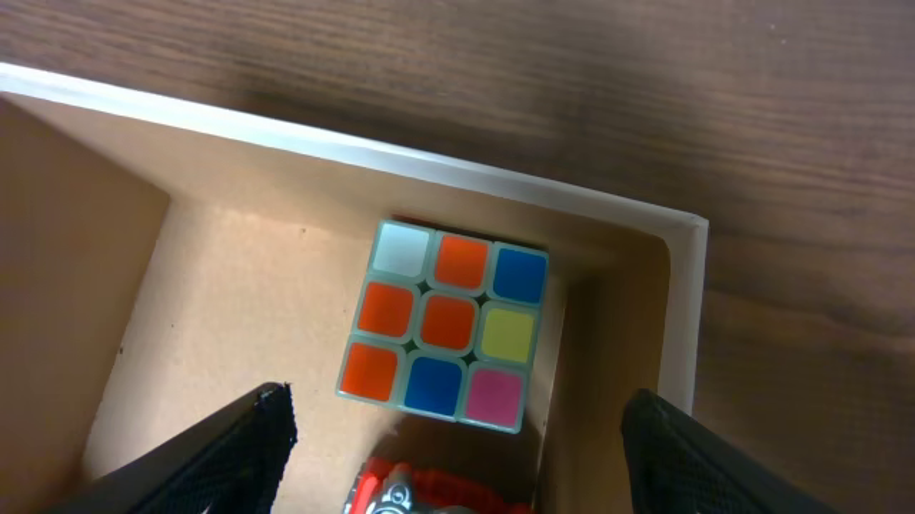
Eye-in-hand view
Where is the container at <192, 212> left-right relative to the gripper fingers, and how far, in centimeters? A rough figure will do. left by 11 centimeters
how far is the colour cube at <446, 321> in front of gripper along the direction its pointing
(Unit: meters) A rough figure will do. 0.05 meters
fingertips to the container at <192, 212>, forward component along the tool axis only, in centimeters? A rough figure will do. 12 centimeters
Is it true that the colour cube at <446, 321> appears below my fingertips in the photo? no
